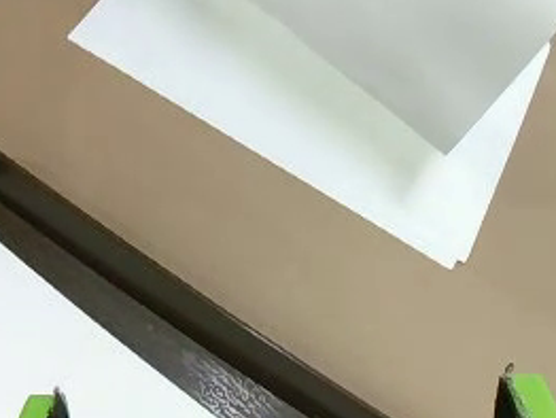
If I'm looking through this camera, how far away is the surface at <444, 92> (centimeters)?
43.1 centimeters

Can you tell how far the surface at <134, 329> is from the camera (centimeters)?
42.6 centimeters

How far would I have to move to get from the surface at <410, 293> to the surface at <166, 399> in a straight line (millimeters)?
164 millimeters

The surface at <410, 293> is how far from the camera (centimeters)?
47.4 centimeters

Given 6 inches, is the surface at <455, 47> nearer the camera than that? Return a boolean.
false

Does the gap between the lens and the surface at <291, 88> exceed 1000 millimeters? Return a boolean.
false

